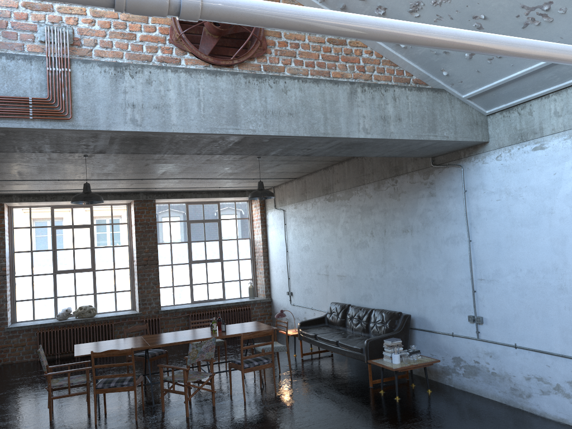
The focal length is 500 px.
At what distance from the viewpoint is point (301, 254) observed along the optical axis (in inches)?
473

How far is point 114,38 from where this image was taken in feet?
15.9

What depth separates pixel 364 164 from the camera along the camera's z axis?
9306 mm

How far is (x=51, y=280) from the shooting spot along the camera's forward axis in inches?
494

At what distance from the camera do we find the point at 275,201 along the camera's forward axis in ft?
44.1

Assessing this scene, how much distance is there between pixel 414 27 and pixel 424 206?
5.93 m

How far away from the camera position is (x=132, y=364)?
6.81m

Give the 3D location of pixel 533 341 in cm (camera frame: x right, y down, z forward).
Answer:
(300, 154, 601)

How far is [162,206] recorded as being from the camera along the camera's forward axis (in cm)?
1381

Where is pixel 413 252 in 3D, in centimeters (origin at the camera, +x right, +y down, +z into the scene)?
(207, 61, 807)

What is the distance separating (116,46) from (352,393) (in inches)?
221

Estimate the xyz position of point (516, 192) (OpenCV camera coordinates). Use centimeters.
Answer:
(286, -27, 616)

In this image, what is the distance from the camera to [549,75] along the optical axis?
5.42 m

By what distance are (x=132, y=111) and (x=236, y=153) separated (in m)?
1.68

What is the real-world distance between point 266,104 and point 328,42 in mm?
1204

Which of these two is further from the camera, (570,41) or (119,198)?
(119,198)

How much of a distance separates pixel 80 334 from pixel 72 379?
4.63m

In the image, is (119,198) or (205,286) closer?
(119,198)

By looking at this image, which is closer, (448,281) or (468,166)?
(468,166)

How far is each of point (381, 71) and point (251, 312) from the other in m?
9.13

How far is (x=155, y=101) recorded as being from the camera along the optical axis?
4836mm

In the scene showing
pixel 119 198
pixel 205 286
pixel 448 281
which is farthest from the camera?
pixel 205 286

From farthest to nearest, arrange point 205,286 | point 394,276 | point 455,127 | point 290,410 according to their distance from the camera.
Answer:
1. point 205,286
2. point 394,276
3. point 290,410
4. point 455,127
